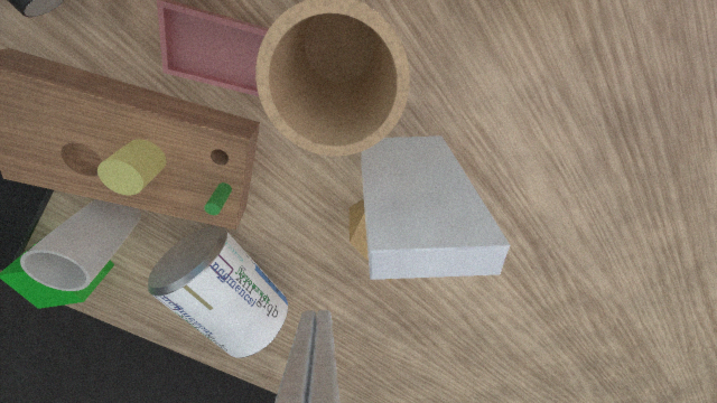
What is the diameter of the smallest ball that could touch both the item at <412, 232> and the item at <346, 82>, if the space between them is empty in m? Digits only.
0.04
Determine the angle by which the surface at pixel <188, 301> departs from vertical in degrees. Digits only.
81
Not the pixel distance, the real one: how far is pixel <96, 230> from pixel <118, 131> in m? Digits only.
0.09
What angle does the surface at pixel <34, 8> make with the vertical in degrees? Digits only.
0
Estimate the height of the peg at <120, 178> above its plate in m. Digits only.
0.03
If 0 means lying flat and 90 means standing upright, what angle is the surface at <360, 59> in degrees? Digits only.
0
